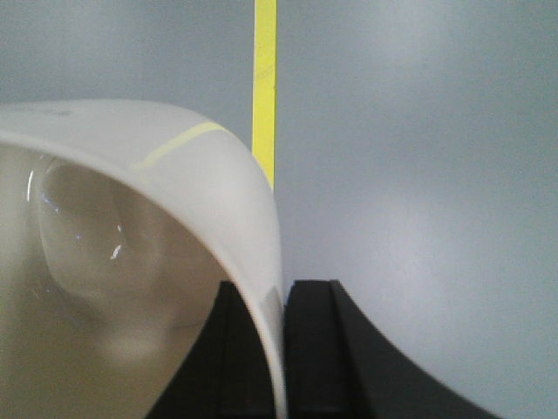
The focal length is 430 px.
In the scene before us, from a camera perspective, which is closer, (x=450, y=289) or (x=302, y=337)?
(x=302, y=337)

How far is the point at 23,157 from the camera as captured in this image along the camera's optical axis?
5.95 inches

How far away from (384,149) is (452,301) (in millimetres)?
416

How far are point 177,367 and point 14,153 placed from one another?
0.10 meters

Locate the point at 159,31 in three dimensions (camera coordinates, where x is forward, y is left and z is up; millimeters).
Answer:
(1226, 335, 462)

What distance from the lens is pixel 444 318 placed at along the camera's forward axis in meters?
1.08

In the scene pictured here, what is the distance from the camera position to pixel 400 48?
115.6 centimetres

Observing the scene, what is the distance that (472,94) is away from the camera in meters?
1.12

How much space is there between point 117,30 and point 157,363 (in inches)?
49.91

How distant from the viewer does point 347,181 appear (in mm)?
1130

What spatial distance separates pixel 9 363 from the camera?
6.40 inches

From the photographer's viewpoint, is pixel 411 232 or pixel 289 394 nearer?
pixel 289 394

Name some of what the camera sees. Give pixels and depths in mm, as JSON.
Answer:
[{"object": "white bin", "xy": [132, 263], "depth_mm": 176}]

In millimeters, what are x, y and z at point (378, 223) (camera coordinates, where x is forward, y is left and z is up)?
(1113, -259, -72)

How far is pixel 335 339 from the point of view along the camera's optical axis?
9.0 centimetres

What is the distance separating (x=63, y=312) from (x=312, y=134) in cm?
101.6

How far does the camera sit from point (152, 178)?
8.3cm
